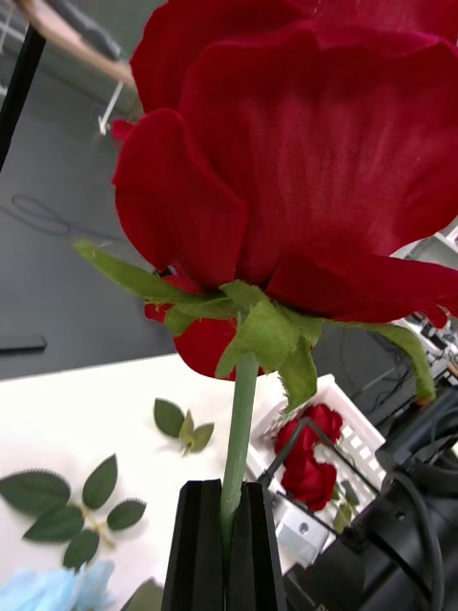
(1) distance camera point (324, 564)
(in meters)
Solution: About 0.260 m.
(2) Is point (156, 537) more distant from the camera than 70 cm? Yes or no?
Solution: No.
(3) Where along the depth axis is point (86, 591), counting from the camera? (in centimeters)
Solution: The depth is 30.9 cm.
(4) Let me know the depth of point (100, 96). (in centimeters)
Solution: That's 533.8 cm.
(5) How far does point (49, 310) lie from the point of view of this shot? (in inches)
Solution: About 67.3 in.
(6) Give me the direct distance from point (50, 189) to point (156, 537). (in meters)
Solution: Approximately 2.697 m.
